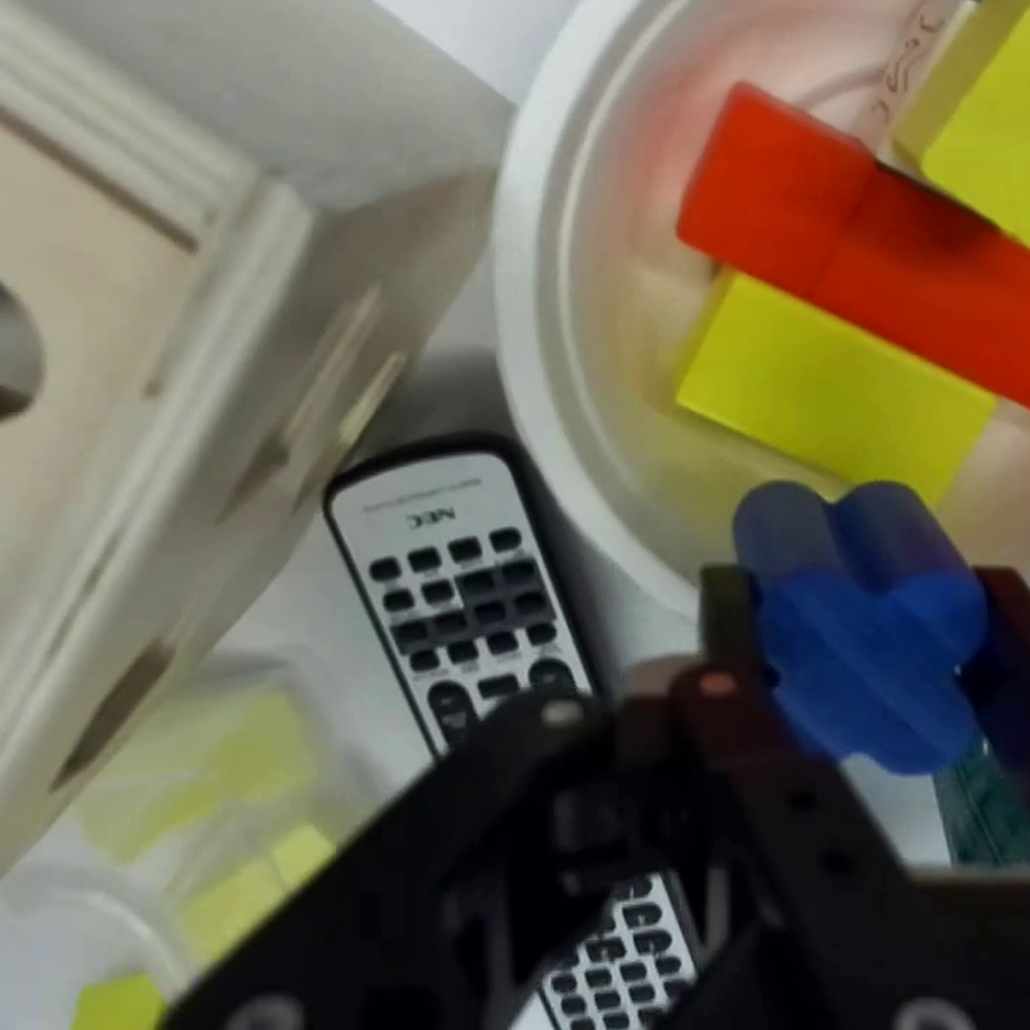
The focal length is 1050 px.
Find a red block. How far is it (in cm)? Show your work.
Pixel: (787, 169)
Opposite edges: (735, 268), (811, 116)
Size in pixels = √((811 − 735)² + (268 − 116)²) = 170 px
Real size ≈ 3.0 cm
Depth = focal length × real size ÷ size in pixels = 1050 × 3.0 ÷ 170 = 18.5 cm
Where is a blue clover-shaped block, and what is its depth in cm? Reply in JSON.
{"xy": [869, 588], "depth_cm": 15.9}
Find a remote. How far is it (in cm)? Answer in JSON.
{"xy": [431, 509], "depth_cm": 24.4}
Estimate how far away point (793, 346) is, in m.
0.206
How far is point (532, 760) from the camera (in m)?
0.110
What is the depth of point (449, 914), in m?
0.090
